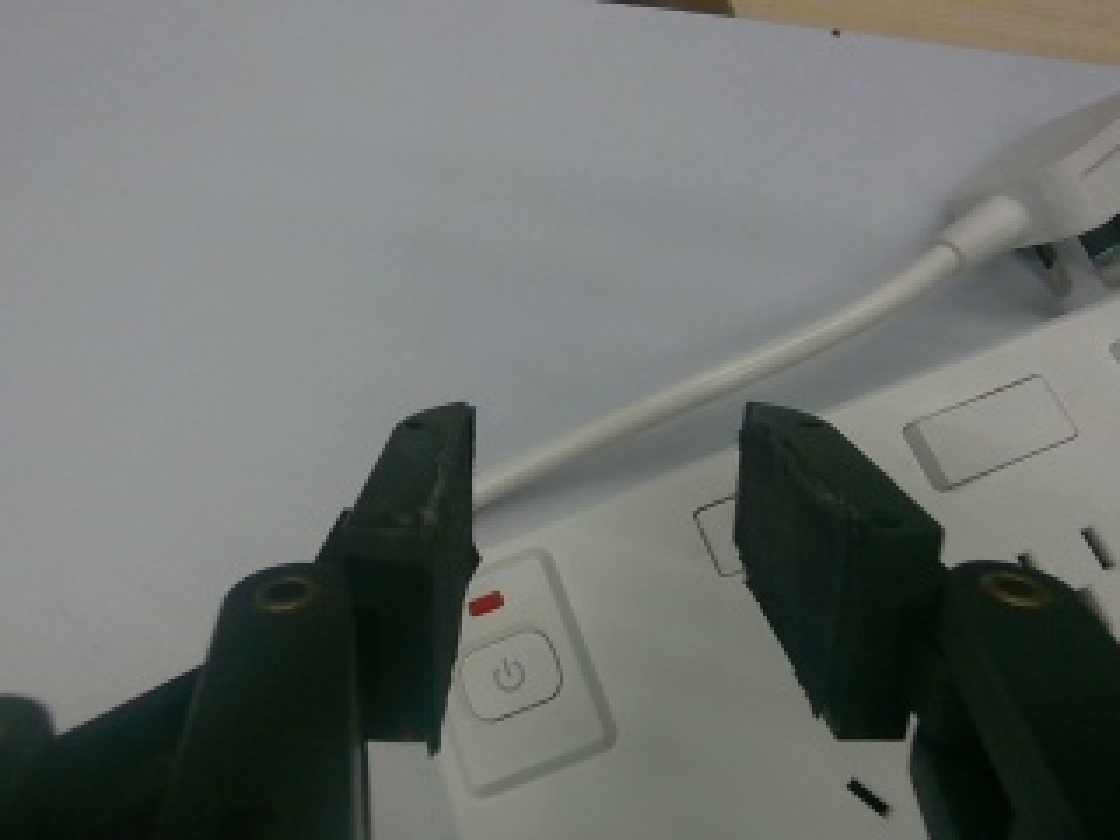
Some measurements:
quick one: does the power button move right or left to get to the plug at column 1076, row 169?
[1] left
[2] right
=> [2] right
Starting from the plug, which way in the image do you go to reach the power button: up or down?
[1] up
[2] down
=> [2] down
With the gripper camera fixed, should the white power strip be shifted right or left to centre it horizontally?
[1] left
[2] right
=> [1] left
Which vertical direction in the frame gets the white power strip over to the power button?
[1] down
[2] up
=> [1] down
